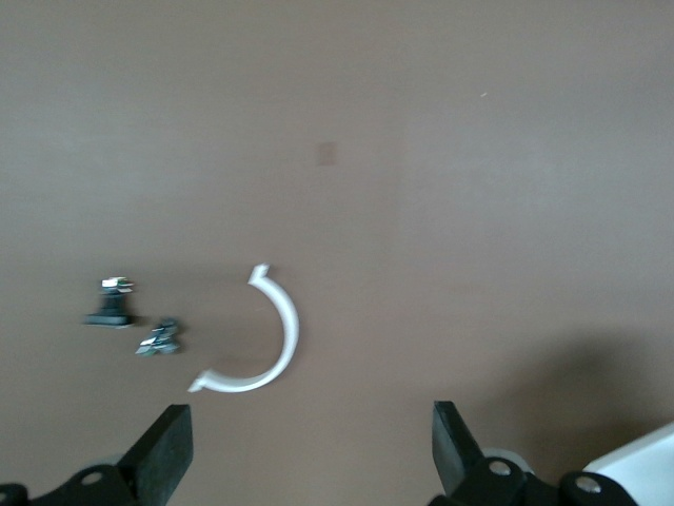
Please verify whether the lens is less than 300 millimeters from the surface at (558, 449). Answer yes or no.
no
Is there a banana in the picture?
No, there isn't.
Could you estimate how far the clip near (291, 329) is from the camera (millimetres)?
543 millimeters
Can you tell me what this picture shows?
A white curved piece and two small dark, shiny objects rest on a plain greyish-brown surface, with black gripper parts along the bottom edge.
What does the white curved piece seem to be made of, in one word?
Plastic
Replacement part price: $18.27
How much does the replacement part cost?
The replacement part costs $18.27.
